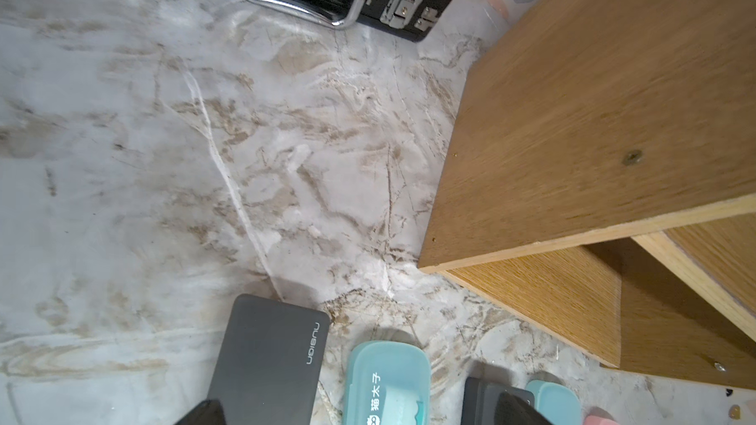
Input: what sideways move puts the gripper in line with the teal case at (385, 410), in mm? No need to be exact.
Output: right by 20
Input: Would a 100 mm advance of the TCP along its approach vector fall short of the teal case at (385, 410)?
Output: nope
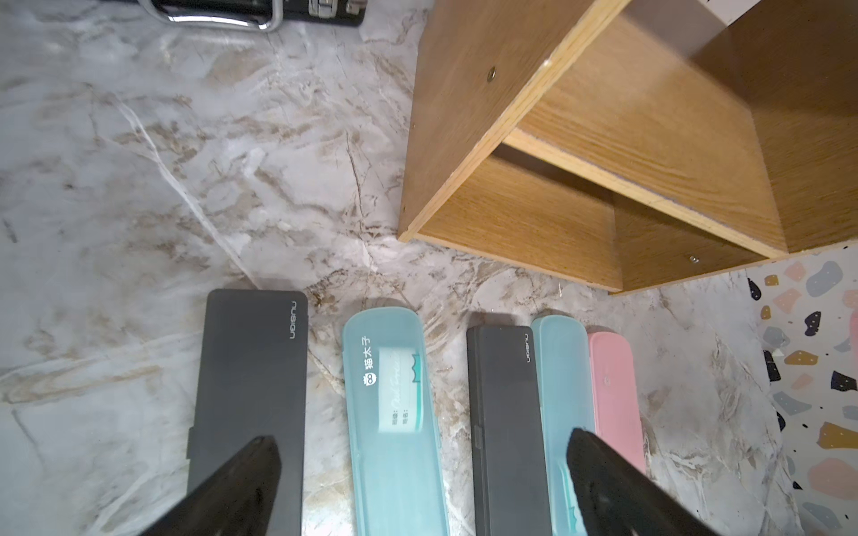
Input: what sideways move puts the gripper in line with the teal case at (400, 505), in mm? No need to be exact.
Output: left by 19
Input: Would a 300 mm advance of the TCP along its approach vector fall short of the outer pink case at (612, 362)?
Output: nope
